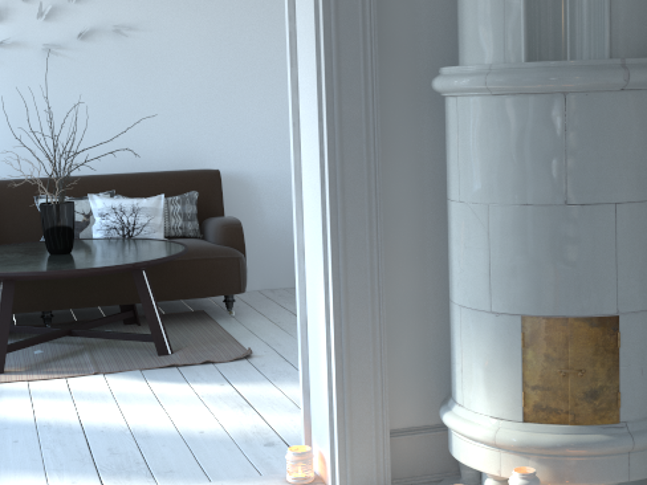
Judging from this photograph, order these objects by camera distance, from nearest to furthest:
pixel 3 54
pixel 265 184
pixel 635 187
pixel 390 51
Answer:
pixel 635 187, pixel 390 51, pixel 3 54, pixel 265 184

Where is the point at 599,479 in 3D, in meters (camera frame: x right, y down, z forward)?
(0.79, 0.67, 3.36)

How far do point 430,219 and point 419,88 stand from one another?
16.7 inches

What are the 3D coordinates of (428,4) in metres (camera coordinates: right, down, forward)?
(0.33, -0.76, 3.73)

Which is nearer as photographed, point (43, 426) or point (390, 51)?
point (390, 51)

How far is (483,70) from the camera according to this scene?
10.9ft

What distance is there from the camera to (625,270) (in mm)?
3311

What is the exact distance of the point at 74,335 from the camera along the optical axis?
20.2 ft

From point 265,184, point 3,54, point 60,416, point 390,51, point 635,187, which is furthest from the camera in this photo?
point 265,184

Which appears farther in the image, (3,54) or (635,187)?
(3,54)

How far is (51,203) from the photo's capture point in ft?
20.1

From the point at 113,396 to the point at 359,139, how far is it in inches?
81.1

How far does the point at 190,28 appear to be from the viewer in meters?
7.48

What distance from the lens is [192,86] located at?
752 centimetres

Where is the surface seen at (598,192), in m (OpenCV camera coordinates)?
(0.76, -0.14, 3.27)

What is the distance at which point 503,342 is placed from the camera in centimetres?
341

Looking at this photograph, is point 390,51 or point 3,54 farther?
point 3,54

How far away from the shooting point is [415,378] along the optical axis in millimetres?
3858

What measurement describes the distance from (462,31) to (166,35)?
4221mm

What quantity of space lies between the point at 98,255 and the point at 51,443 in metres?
1.73

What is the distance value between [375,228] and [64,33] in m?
4.17

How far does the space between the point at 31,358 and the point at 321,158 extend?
2844 millimetres

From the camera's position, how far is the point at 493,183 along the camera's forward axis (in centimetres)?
336
